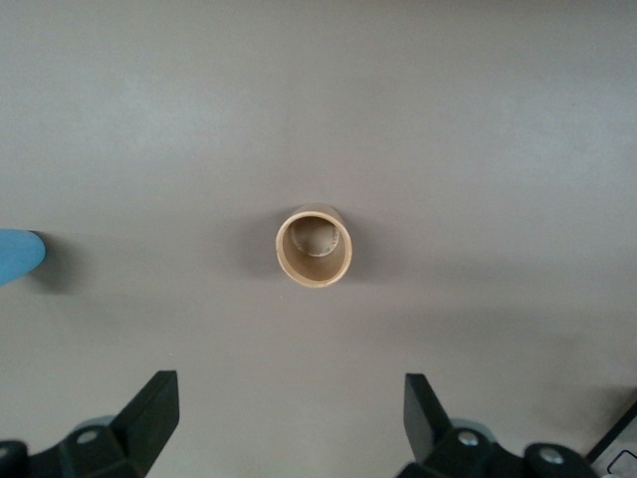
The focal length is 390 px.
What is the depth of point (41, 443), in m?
0.589
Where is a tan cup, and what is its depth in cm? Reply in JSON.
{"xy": [313, 239], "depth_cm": 52.3}
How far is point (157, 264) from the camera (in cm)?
53.5
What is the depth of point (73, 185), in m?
0.517
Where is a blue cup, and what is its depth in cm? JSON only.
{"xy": [23, 251], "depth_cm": 48.5}
